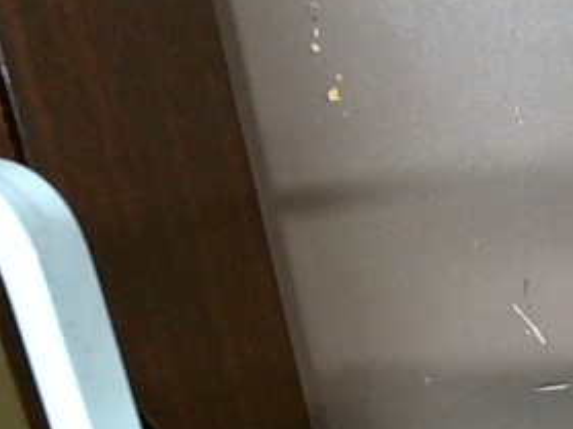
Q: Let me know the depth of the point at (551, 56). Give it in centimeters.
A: 23.5 centimeters.
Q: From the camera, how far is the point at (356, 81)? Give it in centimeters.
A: 26.2 centimeters.
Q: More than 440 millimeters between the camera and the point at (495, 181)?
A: No.
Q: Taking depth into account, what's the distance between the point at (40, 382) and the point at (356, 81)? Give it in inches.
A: 6.3 inches.
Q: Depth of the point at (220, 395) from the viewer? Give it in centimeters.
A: 23.8 centimeters.
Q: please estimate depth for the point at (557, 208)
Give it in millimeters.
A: 245 millimeters.
